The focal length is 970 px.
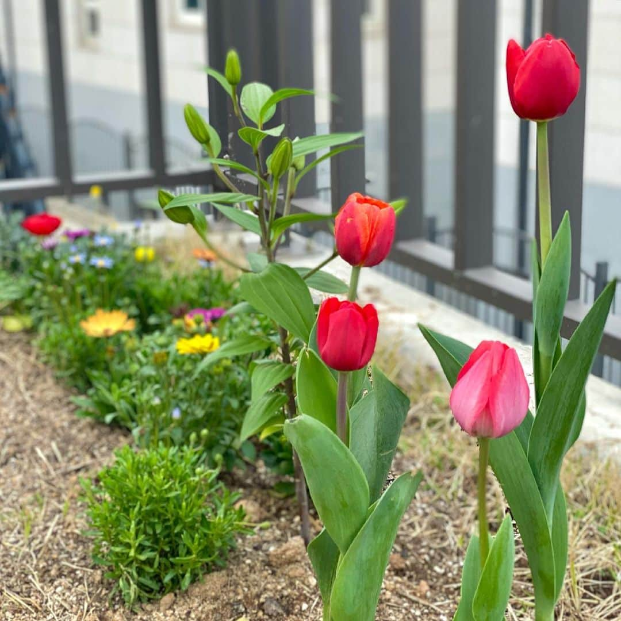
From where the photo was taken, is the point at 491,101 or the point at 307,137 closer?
the point at 307,137

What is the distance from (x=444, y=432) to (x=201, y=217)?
974mm

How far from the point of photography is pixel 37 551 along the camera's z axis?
1.69 m

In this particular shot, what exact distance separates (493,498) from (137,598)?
0.75m

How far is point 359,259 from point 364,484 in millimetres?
265

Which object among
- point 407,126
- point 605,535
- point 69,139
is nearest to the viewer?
point 605,535

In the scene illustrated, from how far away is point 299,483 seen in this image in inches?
64.1

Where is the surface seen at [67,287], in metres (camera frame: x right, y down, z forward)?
(-0.70, -0.07, 2.77)

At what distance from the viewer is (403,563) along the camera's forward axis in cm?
169

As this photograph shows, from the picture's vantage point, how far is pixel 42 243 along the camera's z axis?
2.93m

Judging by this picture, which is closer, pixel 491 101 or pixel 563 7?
pixel 563 7

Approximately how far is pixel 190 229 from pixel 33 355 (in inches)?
39.4

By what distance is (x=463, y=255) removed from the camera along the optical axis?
97.7 inches

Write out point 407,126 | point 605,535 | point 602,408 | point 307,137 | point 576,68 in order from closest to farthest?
point 576,68 < point 307,137 < point 605,535 < point 602,408 < point 407,126

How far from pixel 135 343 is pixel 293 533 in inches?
28.7

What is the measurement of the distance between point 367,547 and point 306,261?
6.53 ft

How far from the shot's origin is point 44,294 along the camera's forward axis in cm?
283

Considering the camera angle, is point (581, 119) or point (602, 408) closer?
point (581, 119)

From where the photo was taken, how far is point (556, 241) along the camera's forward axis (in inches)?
43.6

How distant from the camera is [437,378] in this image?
2.43 metres

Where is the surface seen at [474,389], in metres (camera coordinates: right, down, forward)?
(0.16, 0.08, 0.96)

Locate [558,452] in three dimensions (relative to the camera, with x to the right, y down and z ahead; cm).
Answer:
(28, 16, 111)

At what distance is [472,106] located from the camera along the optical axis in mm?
2408
